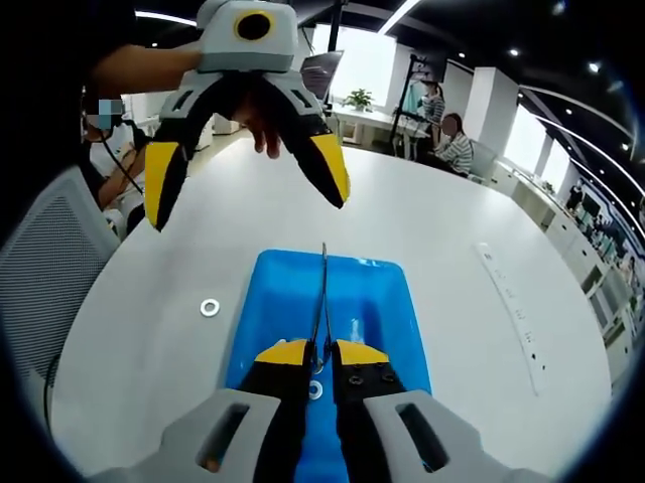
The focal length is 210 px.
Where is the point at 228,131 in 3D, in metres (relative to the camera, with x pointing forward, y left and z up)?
(3.262, 1.770, 2.145)

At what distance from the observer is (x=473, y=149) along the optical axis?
1.61 metres

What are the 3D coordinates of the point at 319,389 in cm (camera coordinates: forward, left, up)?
(13.4, 0.3, -10.8)

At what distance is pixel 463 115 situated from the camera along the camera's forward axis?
2.86 meters

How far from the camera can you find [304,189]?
1.231 ft

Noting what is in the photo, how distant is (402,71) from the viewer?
2.75 m

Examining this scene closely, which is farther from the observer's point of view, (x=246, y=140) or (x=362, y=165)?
(x=246, y=140)

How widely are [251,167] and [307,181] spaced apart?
141 millimetres

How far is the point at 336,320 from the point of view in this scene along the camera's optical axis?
187 millimetres

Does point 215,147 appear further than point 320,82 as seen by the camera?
Yes

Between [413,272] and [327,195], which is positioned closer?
[327,195]

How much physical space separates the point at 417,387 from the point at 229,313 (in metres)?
0.17

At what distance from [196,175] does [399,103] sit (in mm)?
1702

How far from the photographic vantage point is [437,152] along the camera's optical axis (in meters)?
1.75

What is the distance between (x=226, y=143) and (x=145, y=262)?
3.50 m

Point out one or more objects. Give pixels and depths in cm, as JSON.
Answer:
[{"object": "tweezers", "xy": [324, 291], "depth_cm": 19.2}, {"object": "blue container", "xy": [389, 302], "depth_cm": 17.6}]

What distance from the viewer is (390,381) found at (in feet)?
0.21

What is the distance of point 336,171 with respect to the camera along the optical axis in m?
0.12
